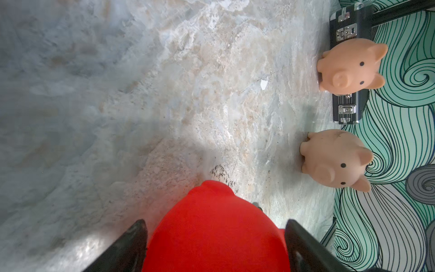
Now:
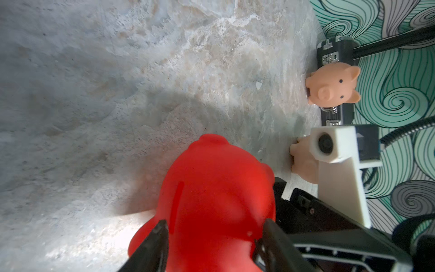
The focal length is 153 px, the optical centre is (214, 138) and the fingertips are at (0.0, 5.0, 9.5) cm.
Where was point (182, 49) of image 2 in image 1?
[157, 62]
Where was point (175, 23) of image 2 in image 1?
[142, 25]
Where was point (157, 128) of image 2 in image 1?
[135, 179]
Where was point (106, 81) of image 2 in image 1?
[43, 140]
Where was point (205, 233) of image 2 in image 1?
out of view
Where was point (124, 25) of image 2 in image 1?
[58, 45]
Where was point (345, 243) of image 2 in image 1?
out of view
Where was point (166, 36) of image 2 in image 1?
[131, 47]
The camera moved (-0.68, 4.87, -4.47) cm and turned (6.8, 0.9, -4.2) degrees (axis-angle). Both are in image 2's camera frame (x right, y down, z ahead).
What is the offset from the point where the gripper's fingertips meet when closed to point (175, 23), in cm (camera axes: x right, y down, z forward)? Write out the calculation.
Match in image 1: (142, 25)
Lens distortion: small
Corrected for the turn = (142, 25) rotated by (-6.8, -0.9, 4.2) degrees = (152, 46)
Shift in x = 152 - 175 = -23 px
Pixels from centre = 152 - 214 = -62 px
Depth = (focal length · move right - pixels from centre · move ahead) / shift = (153 · (-0.68) - (-62) · (-4.47)) / (-23) = (-104.04 - 277.14) / (-23) = -381.18 / (-23) = 16.6 cm
Right of the camera ≈ -4.3 cm
Down from the camera ≈ -11.8 cm
Offset = (right, down, depth) - fingertips = (-4.3, -11.8, 16.6) - (0.0, 5.0, 9.5) = (-4.3, -16.8, 7.1) cm
Would closing now pinch that exact spot? no
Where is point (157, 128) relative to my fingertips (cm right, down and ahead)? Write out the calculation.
Match in image 1: (135, 179)
Lens distortion: small
Corrected for the turn = (135, 179) rotated by (-6.8, -0.9, 4.2) degrees = (125, 193)
Shift in y = 193 - 128 = 65 px
Pixels from centre = 193 - 138 = 55 px
Depth = (focal length · move down - pixels from centre · move ahead) / shift = (153 · 4.87 - 55 · (-4.47)) / 65 = (745.11 - (-245.85)) / 65 = 990.96 / 65 = 15.2 cm
Right of the camera = (x - centre x) · depth / focal length = (157 - 214) · 15.2 / 153 = -5.7 cm
Down from the camera = (y - centre y) · depth / focal length = (128 - 138) · 15.2 / 153 = -1.0 cm
Offset = (right, down, depth) - fingertips = (-5.7, -1.0, 15.2) - (0.0, 5.0, 9.5) = (-5.7, -6.0, 5.7) cm
Would closing now pinch that exact spot? no
